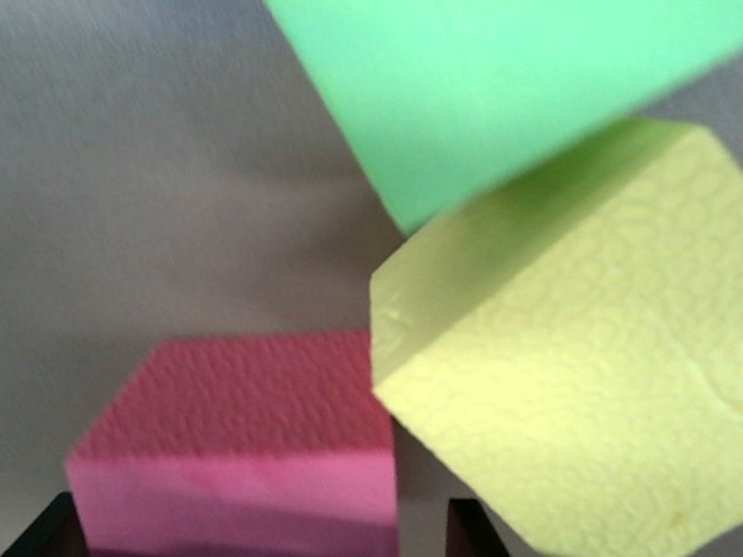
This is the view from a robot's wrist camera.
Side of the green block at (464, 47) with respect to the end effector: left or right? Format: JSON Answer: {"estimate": "right"}
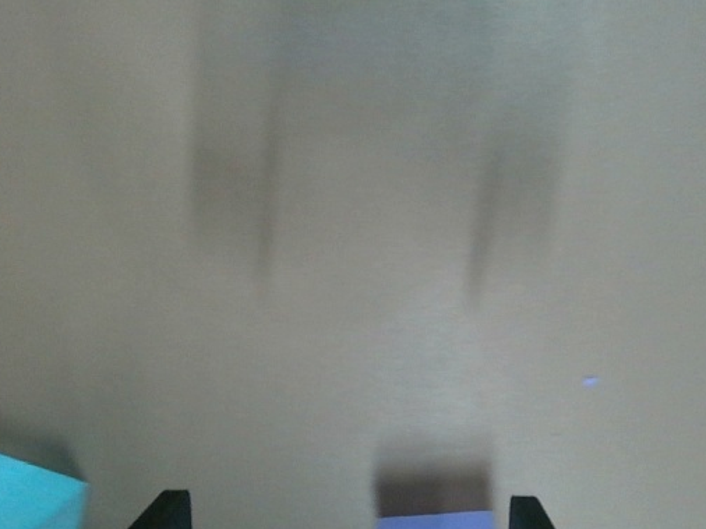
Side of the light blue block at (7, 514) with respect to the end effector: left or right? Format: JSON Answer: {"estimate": "left"}
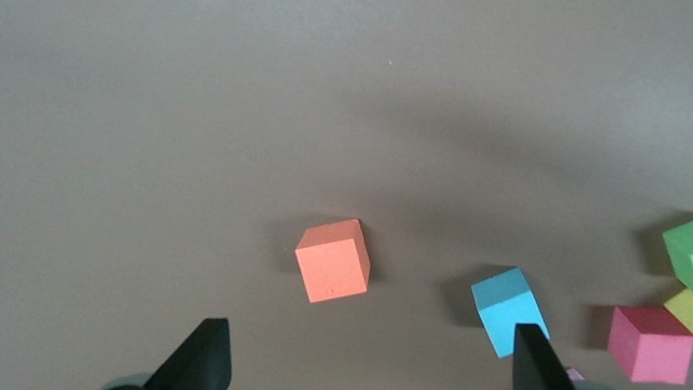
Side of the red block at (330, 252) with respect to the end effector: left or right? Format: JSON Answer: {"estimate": "left"}
